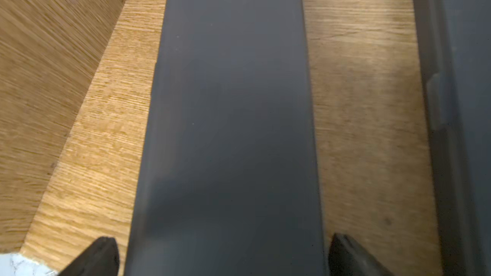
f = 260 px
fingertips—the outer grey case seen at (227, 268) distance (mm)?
Around 15 mm.

